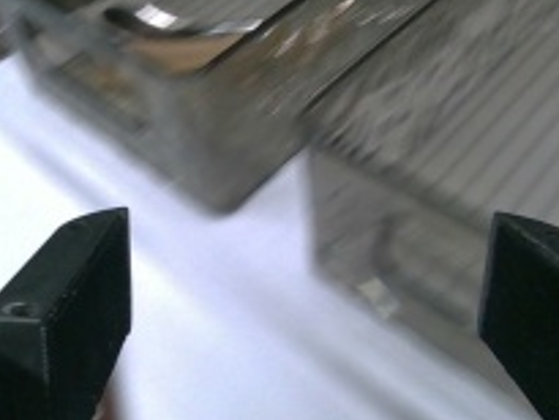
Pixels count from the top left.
- sensor-to-point column 151, row 345 distance (inches): 8.5
- more distant: point column 325, row 399 or point column 66, row 102: point column 66, row 102
- point column 274, row 385 camera depth (inches): 8.0
- depth reading for point column 377, row 15 (inches): 10.2
- point column 252, row 415 range from camera (inches): 7.8
- point column 500, row 1 depth (from camera) (inches): 10.2
- straight-line distance point column 274, row 385 to point column 151, row 345 (inches): 1.9
